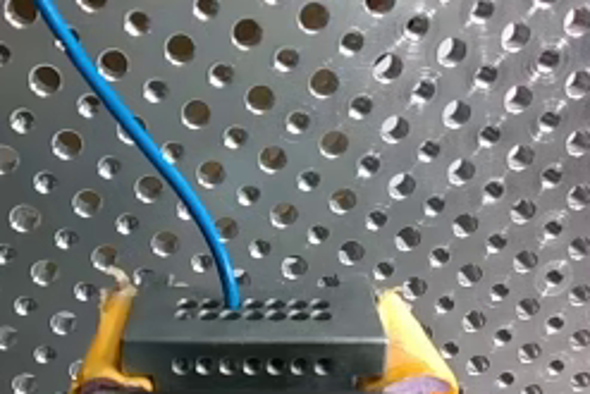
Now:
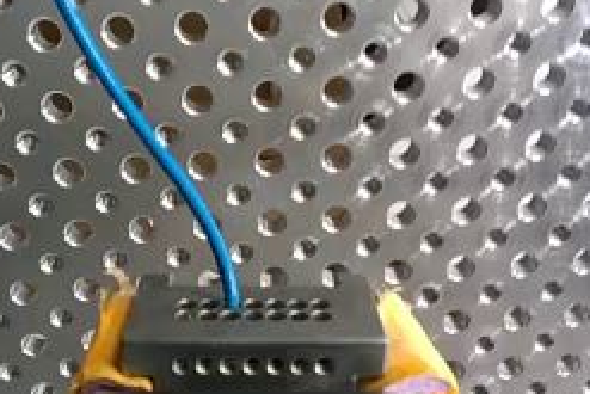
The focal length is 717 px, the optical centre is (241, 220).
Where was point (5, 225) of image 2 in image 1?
[14, 207]
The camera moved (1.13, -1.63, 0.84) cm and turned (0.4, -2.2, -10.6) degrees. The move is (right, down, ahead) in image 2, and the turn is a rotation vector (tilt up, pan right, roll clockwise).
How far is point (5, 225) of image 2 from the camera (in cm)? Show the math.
In image 1: (14, 207)
Lens distortion: small
With the camera's turn undone = (14, 207) rotated by (-0.4, 2.2, 10.6) degrees = (50, 174)
Disparity in y = 174 - 225 = -51 px
Pixels from centre = 174 - 220 = -46 px
Depth = (focal length × move down - pixels from centre × move ahead) / disparity = (717 × (-1.63) - (-46) × 0.84) / (-51) = (-1168.71 - (-38.64)) / (-51) = -1130.07 / (-51) = 22.2 cm
